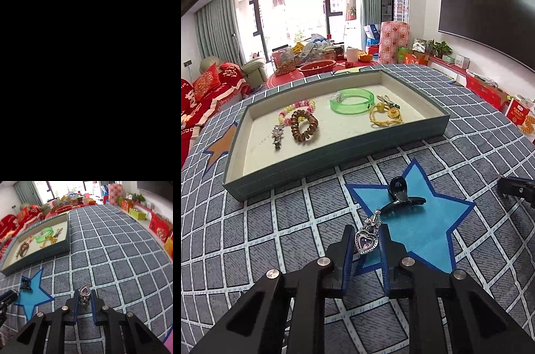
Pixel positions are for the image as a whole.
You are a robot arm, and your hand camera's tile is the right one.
* **nearest pick (the grey-green tray located at x=337, y=160, the silver clip located at x=276, y=134):** the grey-green tray
* **nearer the camera, pixel x=443, y=112 or the purple stone located at x=365, y=242:** the purple stone located at x=365, y=242
* **pixel x=346, y=132 distance from lens:** 21.8 cm
* **distance from camera to pixel x=494, y=125:** 23.9 cm
* **the grey-green tray located at x=337, y=160 to the silver clip located at x=276, y=134 straight line:** 11.1 cm
* **more distant: pixel x=376, y=109 or pixel x=394, y=142:** pixel x=376, y=109
